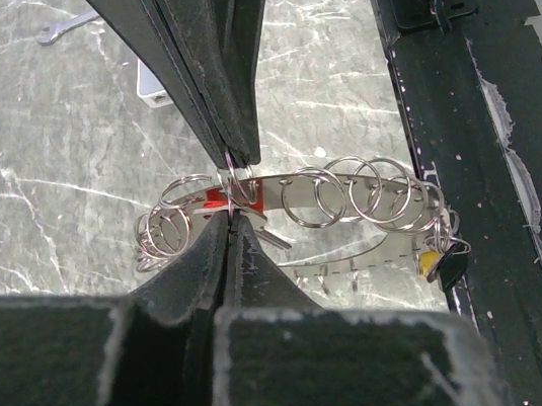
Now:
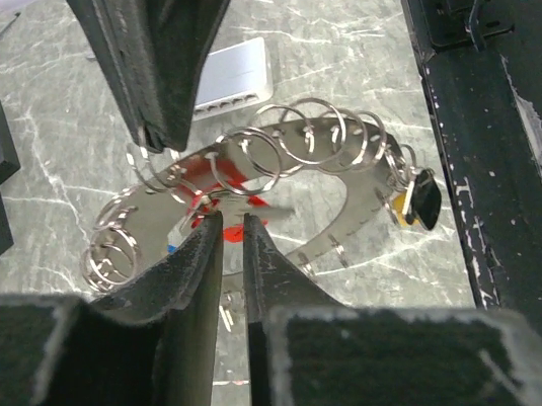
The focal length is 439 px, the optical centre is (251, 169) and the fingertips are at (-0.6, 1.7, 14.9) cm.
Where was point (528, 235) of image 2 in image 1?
[494, 218]
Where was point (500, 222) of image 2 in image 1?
[467, 205]
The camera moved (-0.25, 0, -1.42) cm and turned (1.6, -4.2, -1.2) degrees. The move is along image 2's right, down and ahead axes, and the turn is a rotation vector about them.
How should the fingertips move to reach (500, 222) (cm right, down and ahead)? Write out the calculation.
Same point in image 1: (467, 205)
Lens distortion: small
Corrected for the turn = (467, 205) rotated by (-1.6, 4.2, 1.2) degrees = (508, 224)
Shift in x = 508 - 500 = 8 px, too small to triangulate
Estimated depth: about 32.7 cm
Right of the camera: about 18.8 cm
Down from the camera: about 3.9 cm
Offset = (right, down, depth) - fingertips = (18.8, 3.9, 32.7) - (-0.6, 1.7, 14.9) = (19.4, 2.2, 17.8) cm
Between the fingers? no
